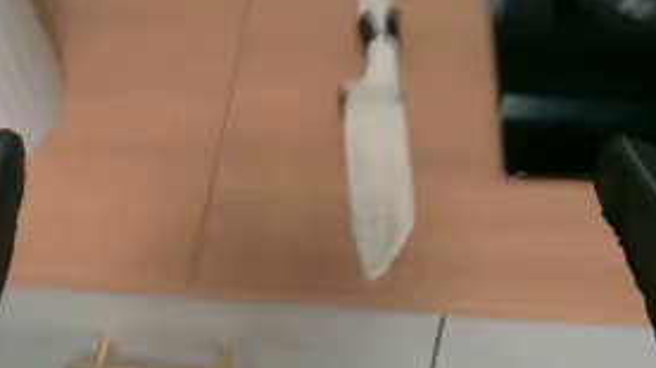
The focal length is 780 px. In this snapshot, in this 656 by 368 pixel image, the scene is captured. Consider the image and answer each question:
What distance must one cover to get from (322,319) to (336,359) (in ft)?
0.28

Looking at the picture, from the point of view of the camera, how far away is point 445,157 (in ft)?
1.77

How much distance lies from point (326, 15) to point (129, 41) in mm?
161

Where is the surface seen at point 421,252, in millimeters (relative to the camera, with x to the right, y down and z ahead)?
(57, 43, 496)

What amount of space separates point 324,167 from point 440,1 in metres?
0.19

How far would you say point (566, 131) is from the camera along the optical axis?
553 mm

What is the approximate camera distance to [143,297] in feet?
1.60

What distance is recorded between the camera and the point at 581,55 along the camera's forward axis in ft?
1.95

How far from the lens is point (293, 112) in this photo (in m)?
0.57

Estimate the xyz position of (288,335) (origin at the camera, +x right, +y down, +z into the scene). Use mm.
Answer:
(-30, 110, 566)

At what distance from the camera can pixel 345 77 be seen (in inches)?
23.07

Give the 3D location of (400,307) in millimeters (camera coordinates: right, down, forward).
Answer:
(43, 75, 481)

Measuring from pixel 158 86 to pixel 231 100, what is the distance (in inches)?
2.37

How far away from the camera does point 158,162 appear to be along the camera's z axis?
54.1cm

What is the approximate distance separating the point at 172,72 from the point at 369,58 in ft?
0.50

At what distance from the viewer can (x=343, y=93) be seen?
572 mm

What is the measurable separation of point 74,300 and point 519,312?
0.29m

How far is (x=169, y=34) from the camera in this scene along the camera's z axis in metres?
0.62
